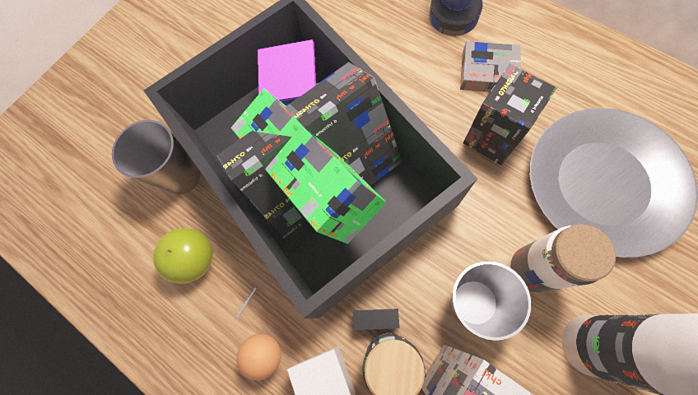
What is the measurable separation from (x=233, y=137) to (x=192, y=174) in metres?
0.092

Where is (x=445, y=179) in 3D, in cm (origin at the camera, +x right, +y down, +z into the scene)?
(12.8, -2.3, 51.6)

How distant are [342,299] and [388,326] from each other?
76 mm

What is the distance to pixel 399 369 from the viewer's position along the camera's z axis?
0.390m

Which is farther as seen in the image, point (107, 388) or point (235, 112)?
point (107, 388)

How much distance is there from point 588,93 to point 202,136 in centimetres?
62.8

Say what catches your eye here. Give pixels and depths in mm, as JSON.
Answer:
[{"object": "tile", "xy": [287, 70], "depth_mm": 555}, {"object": "block", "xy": [375, 319], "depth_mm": 510}, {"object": "jar", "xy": [565, 258], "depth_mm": 407}, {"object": "plate", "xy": [615, 179], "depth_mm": 573}]

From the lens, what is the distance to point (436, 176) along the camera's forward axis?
536mm

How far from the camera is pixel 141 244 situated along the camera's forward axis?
59.8cm

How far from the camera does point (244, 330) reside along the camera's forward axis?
55.0 cm

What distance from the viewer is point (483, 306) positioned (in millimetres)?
534

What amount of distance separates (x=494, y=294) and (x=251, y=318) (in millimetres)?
340

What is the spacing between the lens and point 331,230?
41.6 cm

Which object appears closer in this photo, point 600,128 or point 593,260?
point 593,260

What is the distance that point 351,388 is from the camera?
0.488 metres

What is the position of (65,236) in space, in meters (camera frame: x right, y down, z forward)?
(-0.443, 0.061, 0.610)

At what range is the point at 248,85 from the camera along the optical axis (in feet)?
2.120

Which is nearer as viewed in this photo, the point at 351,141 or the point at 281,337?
the point at 351,141
